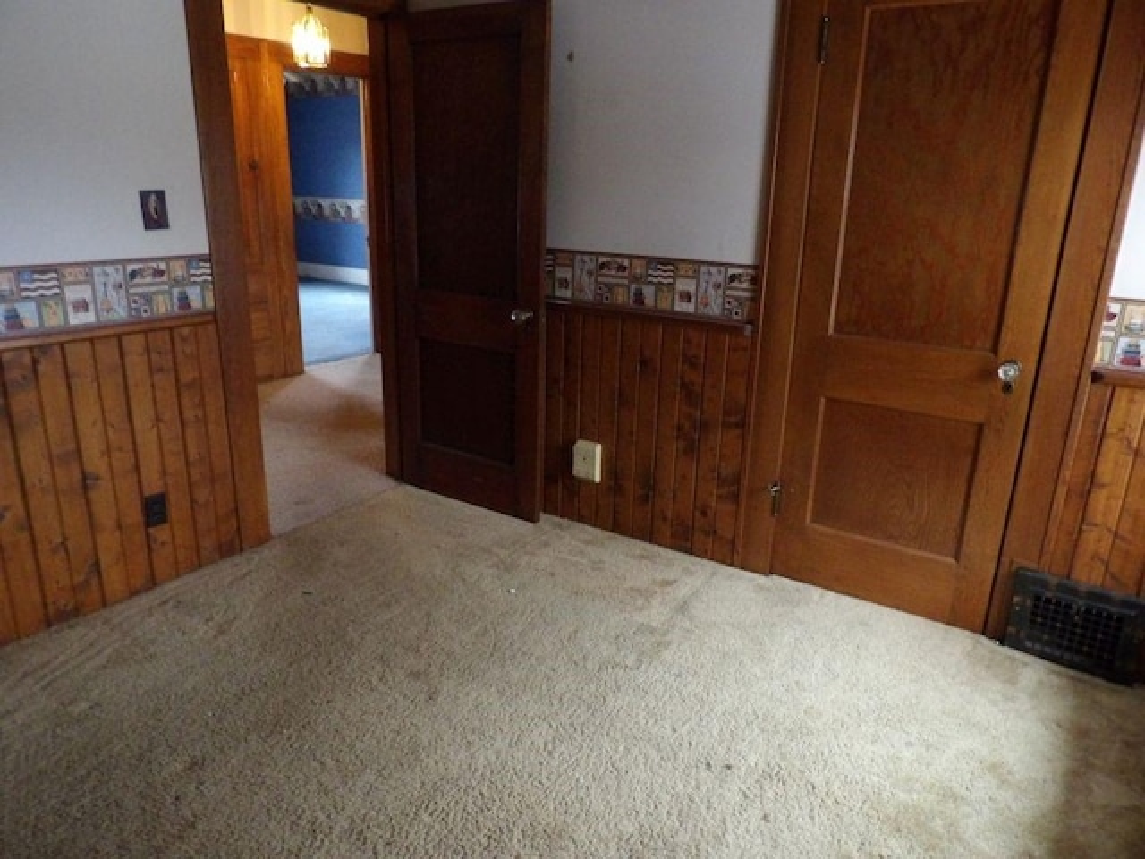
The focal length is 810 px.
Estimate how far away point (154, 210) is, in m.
2.417
